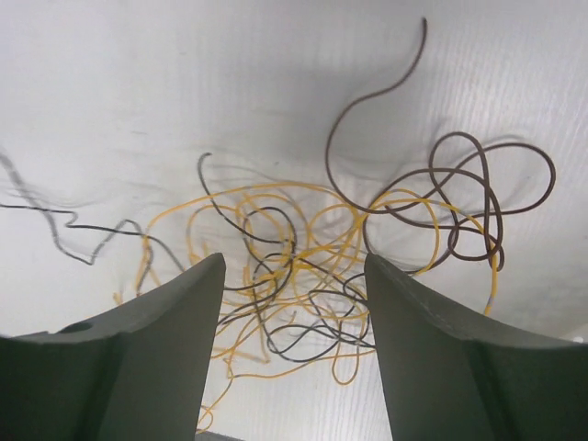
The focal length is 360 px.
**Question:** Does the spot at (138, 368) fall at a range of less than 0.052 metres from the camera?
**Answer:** No.

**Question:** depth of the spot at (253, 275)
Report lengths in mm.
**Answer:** 240 millimetres, roughly.

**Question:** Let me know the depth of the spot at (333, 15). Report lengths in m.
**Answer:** It's about 0.170 metres away.

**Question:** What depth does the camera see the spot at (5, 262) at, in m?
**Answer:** I'd estimate 0.288 metres.

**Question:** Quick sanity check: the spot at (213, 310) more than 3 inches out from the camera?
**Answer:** Yes.

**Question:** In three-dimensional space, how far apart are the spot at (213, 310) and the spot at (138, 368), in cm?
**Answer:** Around 6.3 centimetres, point to point.

